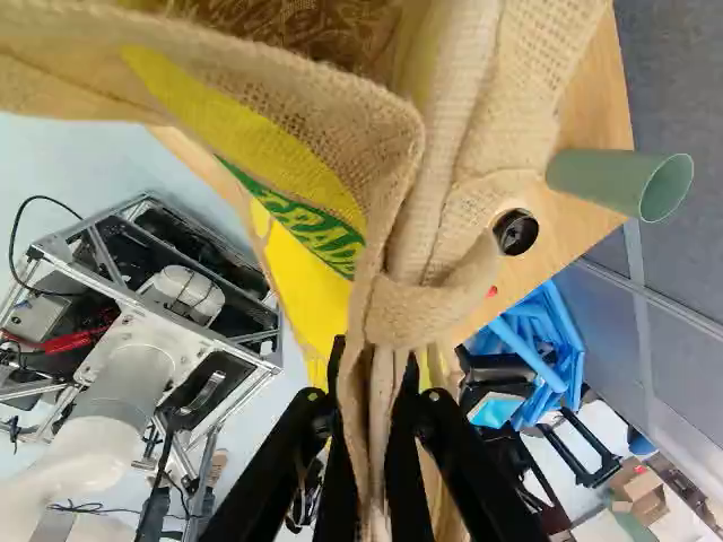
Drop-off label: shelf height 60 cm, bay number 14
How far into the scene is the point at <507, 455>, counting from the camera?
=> 1871 mm
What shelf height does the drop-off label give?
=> The label gives a shelf height of 60 cm.
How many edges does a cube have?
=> A cube has 12 edges.
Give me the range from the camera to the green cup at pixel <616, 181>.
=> 354 mm
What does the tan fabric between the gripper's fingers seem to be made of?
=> It seems to be made of burlap, a coarse woven fibre.
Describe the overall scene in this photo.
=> A black gripper is holding a piece of coarse tan fabric with yellow and green printing over a wooden table. A cup and a small round black object are nearby on the table. Around it are a metal-framed machine with a white arm, some blue items and a grey partition.
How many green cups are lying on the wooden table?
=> There is one green cup on the table.
